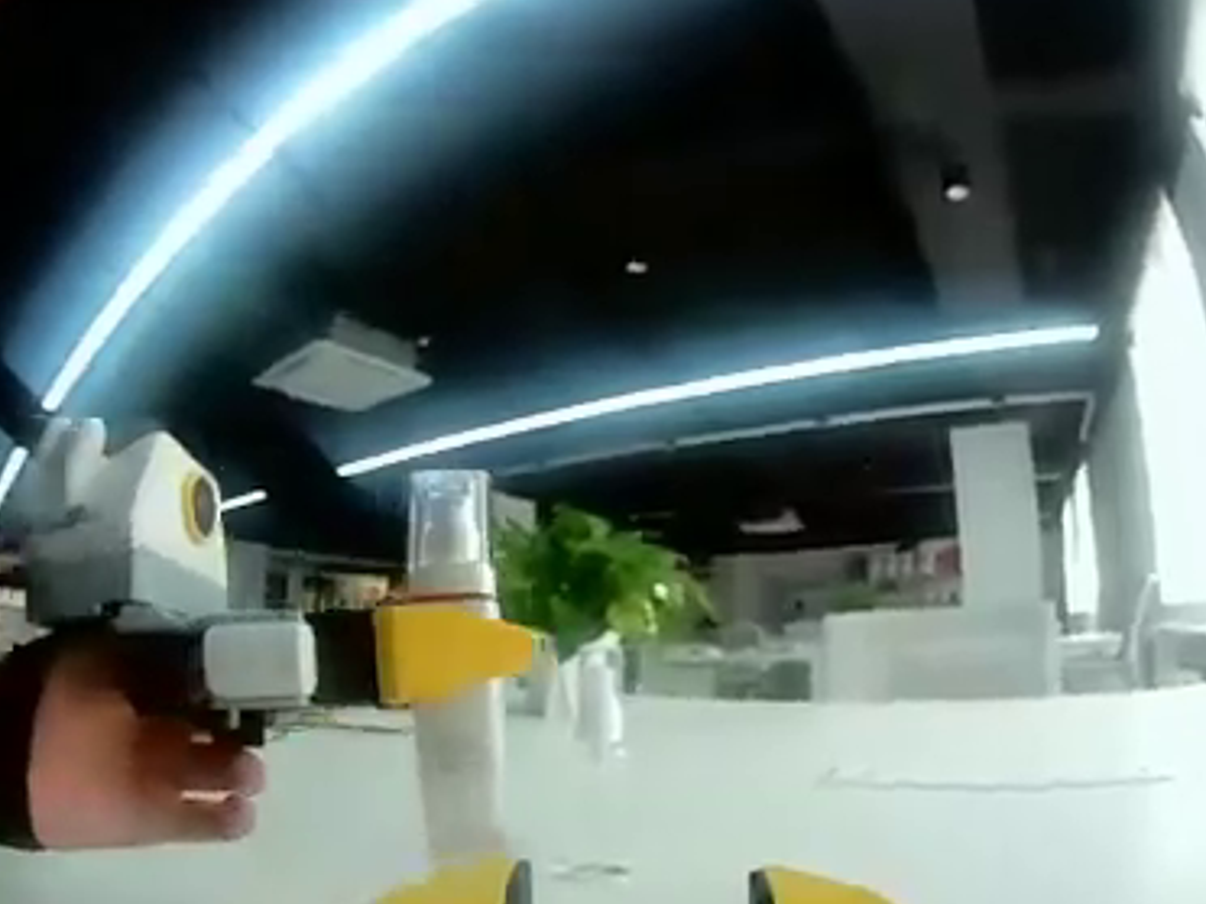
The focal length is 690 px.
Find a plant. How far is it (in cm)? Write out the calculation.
Position in the image: (581, 578)
Opposite edges: (585, 513), (610, 627)
Apparent span = sqrt((610 - 585)**2 + (627 - 513)**2) = 117 px
True span ~ 16.5 cm
Depth = focal length * true span / apparent span = 690 * 16.5 / 117 = 97.3 cm
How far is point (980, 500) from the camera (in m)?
4.916
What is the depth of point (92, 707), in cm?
16.3
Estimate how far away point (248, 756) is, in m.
0.208
